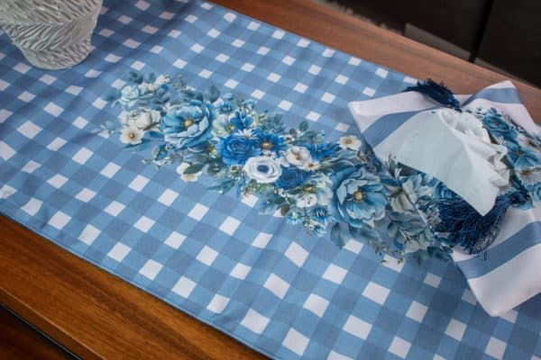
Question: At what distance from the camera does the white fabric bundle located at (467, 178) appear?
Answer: Roughly 92.1 centimetres

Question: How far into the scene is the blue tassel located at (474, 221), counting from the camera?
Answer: Roughly 92.3 centimetres

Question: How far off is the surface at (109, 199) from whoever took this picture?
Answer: Roughly 99.1 centimetres

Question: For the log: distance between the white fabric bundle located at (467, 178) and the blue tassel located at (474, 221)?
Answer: Roughly 4.5 centimetres

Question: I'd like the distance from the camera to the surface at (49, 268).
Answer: Roughly 94.6 centimetres

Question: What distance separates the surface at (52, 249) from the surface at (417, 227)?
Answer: Roughly 39.1 centimetres

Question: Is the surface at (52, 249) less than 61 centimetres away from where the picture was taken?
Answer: No

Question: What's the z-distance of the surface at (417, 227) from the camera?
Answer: Roughly 96.9 centimetres

